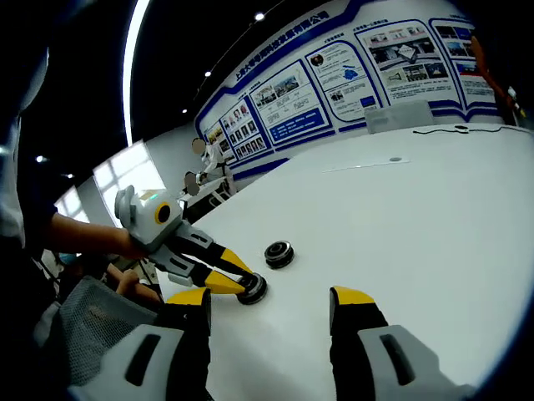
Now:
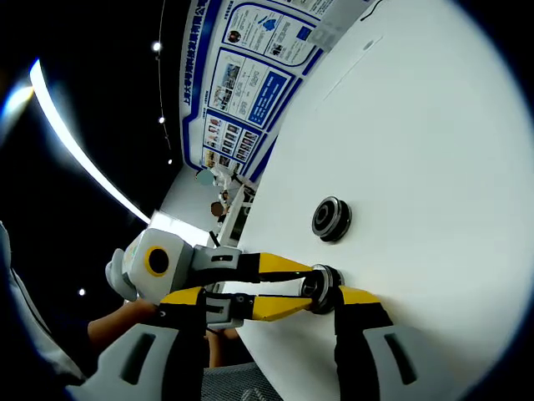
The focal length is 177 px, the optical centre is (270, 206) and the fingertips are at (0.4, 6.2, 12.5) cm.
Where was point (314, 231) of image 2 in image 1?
[265, 254]
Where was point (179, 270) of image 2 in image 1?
[168, 228]
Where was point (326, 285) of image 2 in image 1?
[257, 286]
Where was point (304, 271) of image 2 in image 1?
[247, 271]
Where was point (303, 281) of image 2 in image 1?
[241, 277]
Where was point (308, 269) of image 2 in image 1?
[250, 272]
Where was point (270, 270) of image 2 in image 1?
[228, 260]
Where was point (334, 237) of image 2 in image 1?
[274, 265]
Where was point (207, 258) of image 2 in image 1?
[188, 232]
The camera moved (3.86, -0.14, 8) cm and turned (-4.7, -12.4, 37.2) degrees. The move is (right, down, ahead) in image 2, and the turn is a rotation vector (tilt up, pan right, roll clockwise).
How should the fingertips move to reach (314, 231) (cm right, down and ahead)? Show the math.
In image 1: (265, 254)
Lens distortion: too large to triangulate
Estimated depth: about 17.3 cm
Right of the camera: about 4.5 cm
Down from the camera: about 2.5 cm
Offset = (right, down, depth) - fingertips = (4.5, 2.5, 17.3) - (0.4, 6.2, 12.5) = (4.1, -3.7, 4.8) cm
Between the fingers? no
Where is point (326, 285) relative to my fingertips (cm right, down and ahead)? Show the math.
In image 1: (257, 286)
Lens distortion: noticeable, but triangulation still works here
With the camera's turn undone = (257, 286) rotated by (4.7, 12.4, -37.2) degrees = (340, 252)
Disparity in y = 252 - 285 = -33 px
Pixels from centre = 252 - 206 = 46 px
Depth = (focal length * move down - pixels from centre * move ahead) / disparity = (177 * (-0.14) - 46 * 8) / (-33) = (-24.78 - 368) / (-33) = -392.78 / (-33) = 11.9 cm
Right of the camera: about 4.2 cm
Down from the camera: about 5.9 cm
Offset = (right, down, depth) - fingertips = (4.2, 5.9, 11.9) - (0.4, 6.2, 12.5) = (3.8, -0.3, -0.6) cm
Between the fingers? maybe
